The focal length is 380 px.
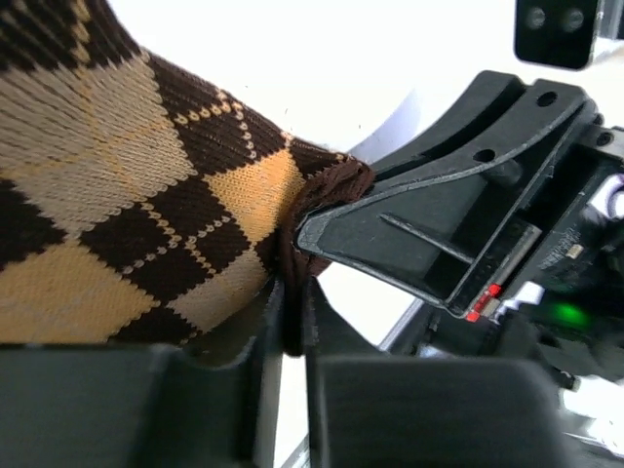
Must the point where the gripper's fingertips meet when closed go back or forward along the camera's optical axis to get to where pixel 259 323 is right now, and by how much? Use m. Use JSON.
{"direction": "back", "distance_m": 0.056}

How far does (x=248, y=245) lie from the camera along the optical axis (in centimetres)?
12.3

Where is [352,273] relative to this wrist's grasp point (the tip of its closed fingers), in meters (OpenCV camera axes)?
(0.031, 0.004, 0.077)

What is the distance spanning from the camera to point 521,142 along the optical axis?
14.3cm

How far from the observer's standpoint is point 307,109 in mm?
140

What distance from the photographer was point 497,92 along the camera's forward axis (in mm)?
164

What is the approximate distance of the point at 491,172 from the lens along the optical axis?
147 mm

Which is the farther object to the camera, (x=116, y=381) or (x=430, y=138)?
(x=430, y=138)

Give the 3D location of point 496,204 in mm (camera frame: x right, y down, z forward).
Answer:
(76, -13, 155)

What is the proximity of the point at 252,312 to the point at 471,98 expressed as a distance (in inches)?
5.56

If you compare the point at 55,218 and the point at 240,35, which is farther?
the point at 240,35

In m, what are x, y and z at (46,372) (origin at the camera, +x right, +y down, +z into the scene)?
(-0.022, 0.012, 0.032)

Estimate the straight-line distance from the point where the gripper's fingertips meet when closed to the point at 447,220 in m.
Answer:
0.07

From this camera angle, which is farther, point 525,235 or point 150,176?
point 525,235

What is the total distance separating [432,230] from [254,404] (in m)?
0.12

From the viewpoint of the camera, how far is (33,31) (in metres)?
0.06

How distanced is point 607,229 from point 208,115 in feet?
0.72

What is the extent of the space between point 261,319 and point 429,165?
0.10 metres

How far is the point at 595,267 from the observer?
0.21m

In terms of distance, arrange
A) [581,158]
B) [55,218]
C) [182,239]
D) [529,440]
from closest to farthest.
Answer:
[529,440]
[55,218]
[182,239]
[581,158]

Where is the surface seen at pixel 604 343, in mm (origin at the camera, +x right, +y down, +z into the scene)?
(185, 67, 237)

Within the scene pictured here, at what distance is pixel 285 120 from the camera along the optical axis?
0.13 metres

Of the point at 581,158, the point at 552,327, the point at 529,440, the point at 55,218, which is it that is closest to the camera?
the point at 529,440

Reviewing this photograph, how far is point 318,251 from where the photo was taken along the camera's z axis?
0.465 ft

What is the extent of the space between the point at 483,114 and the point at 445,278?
0.07 meters

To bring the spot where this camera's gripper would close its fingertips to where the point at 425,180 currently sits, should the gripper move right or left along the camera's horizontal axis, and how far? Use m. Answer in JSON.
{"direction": "right", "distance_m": 0.049}

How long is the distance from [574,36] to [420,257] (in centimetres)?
11.9
